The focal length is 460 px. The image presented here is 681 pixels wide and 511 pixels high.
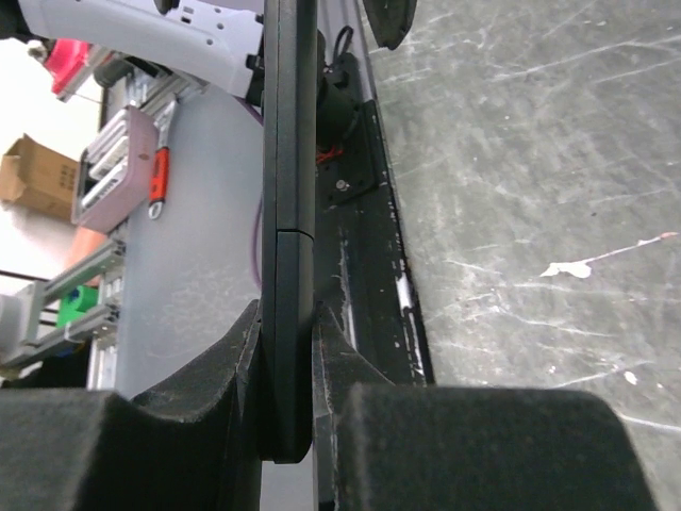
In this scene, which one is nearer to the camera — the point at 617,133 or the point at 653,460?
the point at 653,460

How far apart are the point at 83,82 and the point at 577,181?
51.87 inches

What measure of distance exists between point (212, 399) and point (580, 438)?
0.175 feet

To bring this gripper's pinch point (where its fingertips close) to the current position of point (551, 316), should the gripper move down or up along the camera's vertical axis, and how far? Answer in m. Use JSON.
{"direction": "down", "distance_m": 0.027}

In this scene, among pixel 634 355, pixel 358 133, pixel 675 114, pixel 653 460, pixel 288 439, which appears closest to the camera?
pixel 288 439

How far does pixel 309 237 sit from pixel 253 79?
345 mm

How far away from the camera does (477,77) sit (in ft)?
1.489

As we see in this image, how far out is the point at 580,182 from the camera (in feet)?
1.204

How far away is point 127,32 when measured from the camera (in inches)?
15.34

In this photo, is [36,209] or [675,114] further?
[36,209]

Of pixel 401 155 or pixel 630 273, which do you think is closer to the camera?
pixel 630 273

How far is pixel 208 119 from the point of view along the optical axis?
28.90 inches

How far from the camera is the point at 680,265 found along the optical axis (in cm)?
31.4

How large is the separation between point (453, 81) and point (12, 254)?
109.83 inches

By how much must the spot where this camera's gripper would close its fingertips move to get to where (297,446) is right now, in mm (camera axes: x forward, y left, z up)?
(-42, -6, -26)

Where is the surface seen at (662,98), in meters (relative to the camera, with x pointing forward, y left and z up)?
(0.352, -0.236, 0.115)

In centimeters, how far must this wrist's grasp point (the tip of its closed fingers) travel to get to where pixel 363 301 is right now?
30.6

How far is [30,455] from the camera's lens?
0.030 meters

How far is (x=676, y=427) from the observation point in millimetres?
291

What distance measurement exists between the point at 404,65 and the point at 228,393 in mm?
507

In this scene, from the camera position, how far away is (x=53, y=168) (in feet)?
8.205

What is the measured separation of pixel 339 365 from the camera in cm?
9.2

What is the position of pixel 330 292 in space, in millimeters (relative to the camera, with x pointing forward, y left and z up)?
(474, 11, -37)

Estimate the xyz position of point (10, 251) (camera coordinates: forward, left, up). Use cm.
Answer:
(245.3, 185.4, 2.1)

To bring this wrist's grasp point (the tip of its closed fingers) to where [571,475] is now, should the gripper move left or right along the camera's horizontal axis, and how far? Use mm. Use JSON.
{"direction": "right", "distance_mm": 31}

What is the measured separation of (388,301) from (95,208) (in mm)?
602

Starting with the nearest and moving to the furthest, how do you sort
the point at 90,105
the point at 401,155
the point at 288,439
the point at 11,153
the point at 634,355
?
the point at 288,439 → the point at 634,355 → the point at 401,155 → the point at 11,153 → the point at 90,105
